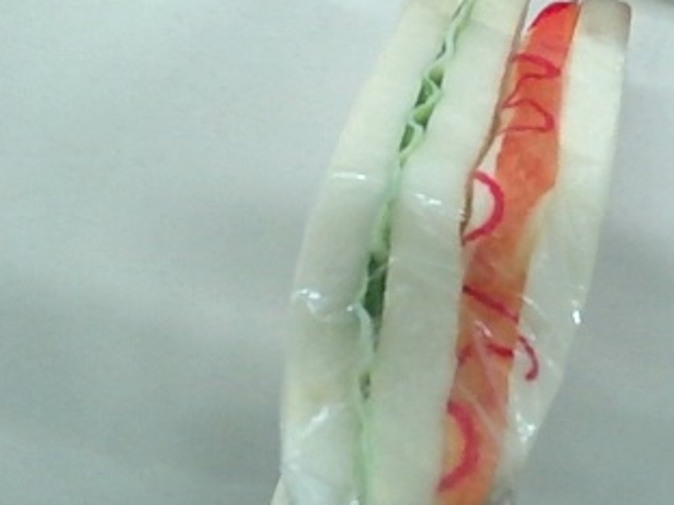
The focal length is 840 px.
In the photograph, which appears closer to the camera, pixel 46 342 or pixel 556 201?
pixel 556 201

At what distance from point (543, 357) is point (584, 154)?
32 mm

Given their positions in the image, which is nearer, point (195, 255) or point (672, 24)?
point (672, 24)

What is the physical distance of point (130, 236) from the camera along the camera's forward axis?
26.8 cm

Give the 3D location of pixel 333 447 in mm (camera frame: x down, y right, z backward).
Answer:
(27, 0, -119)

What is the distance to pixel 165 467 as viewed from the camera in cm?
28.4

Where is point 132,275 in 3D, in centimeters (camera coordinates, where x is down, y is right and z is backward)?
(0.7, -6.1, -27.1)

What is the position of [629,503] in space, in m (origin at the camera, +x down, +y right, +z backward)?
(0.085, 0.098, -0.273)

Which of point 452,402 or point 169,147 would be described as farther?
point 169,147

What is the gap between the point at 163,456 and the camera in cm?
28.4

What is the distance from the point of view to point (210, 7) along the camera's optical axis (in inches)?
9.84

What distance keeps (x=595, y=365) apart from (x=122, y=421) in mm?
152

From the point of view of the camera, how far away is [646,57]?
0.240 metres

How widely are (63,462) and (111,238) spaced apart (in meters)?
0.076

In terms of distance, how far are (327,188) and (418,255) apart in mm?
18

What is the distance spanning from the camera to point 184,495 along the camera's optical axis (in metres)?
0.286

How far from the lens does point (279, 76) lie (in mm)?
252

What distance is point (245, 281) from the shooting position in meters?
0.268

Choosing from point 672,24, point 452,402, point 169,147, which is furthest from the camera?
point 169,147

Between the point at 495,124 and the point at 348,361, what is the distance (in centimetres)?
4.3

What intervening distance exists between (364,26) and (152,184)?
7.9cm

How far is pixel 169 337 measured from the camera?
10.79 inches

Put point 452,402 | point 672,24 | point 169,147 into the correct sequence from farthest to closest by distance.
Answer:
point 169,147, point 672,24, point 452,402
